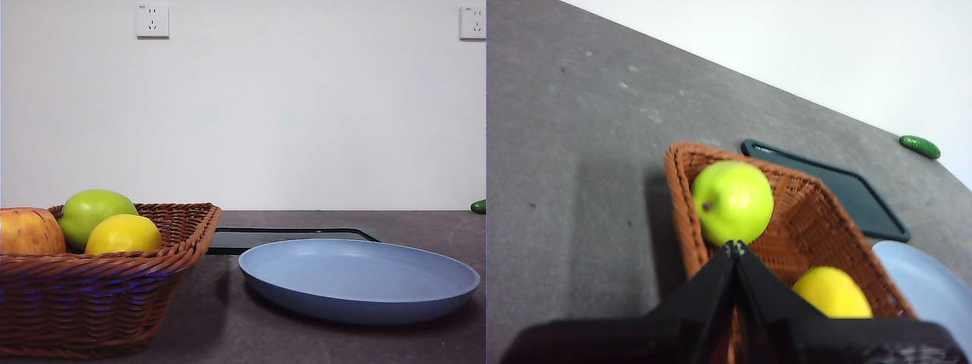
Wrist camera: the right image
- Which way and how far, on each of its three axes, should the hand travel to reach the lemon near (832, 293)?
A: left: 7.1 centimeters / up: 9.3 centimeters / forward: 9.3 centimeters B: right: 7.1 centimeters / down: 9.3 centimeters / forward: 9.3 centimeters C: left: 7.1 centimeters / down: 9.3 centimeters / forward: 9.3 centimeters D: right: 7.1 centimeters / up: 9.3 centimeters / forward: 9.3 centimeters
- B: right: 7.1 centimeters / down: 9.3 centimeters / forward: 9.3 centimeters
